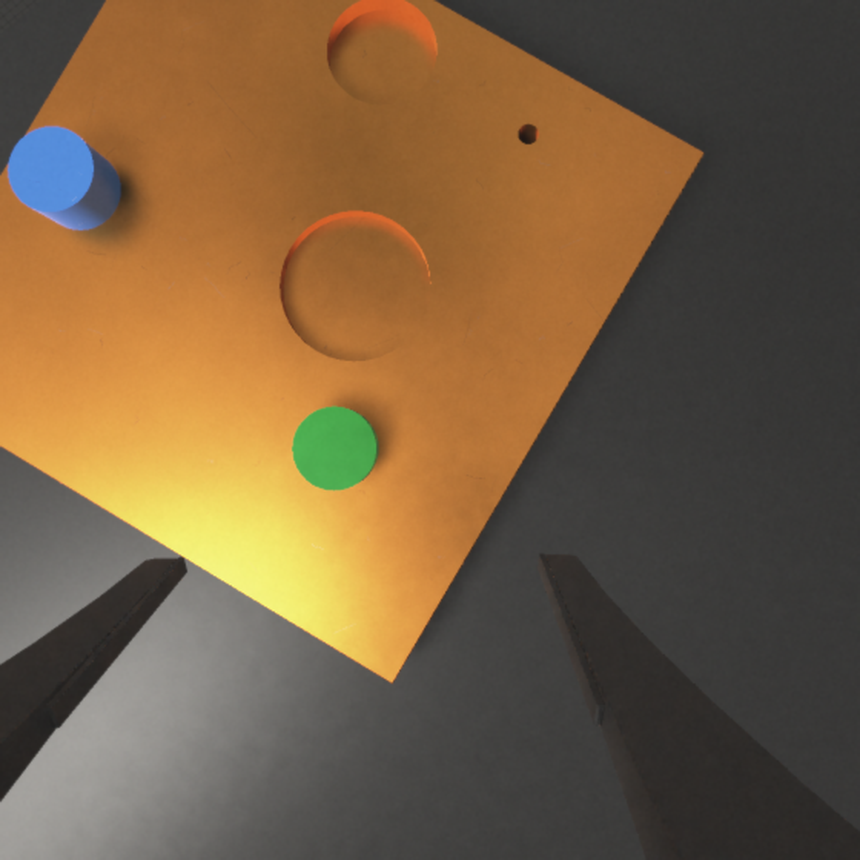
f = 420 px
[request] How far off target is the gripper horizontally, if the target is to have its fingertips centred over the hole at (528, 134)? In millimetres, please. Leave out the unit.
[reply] 142
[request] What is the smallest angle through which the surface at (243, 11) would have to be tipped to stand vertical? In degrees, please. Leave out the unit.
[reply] 90
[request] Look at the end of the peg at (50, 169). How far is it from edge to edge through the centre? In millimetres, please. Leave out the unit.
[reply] 28
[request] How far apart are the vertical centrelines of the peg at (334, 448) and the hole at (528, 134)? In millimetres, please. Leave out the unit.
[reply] 128
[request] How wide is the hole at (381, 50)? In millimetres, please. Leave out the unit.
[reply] 39
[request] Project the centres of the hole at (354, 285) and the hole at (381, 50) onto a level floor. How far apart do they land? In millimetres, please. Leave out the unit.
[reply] 84
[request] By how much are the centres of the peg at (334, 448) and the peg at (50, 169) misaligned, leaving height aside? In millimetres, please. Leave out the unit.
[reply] 129
